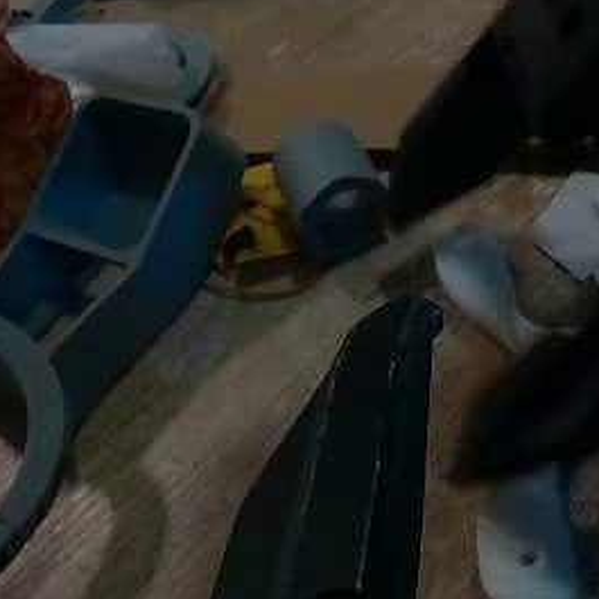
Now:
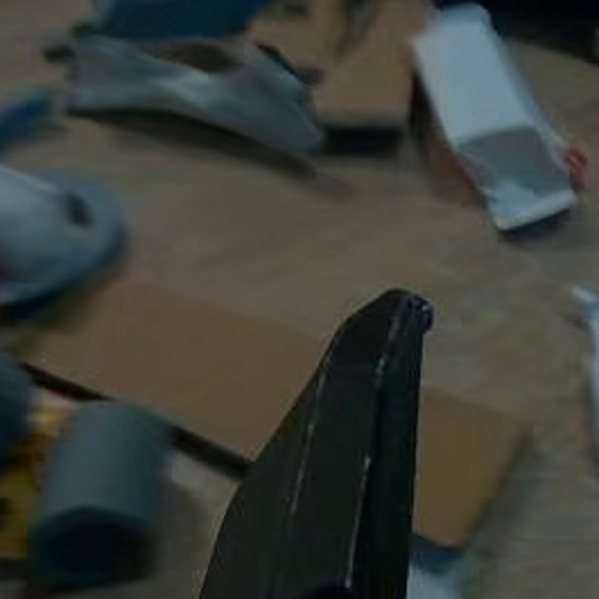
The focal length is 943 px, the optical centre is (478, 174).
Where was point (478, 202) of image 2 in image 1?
out of view
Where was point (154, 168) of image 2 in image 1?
[206, 13]
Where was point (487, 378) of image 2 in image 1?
hidden
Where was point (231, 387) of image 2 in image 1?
[379, 115]
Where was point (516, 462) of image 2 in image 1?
out of view
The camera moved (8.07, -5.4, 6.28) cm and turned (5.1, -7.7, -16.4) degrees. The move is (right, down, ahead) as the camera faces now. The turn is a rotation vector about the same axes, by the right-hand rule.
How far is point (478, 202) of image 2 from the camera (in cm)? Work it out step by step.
In image 1: out of view, so can't triangulate
Estimated depth ~ 33.8 cm
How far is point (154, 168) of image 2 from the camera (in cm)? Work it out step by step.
In image 1: (206, 13)
Lens distortion: small
Corrected for the turn = (206, 13) rotated by (-5.1, 7.7, 16.4) degrees = (382, 51)
Disparity in x = 382 - 154 = 228 px
Pixels from centre = 382 - 478 = -96 px
Depth = (focal length * move right - pixels from centre * move ahead) / disparity = (943 * 8.07 - (-96) * 6.28) / 228 = (7610.01 - (-602.88)) / 228 = 8212.89 / 228 = 36.0 cm
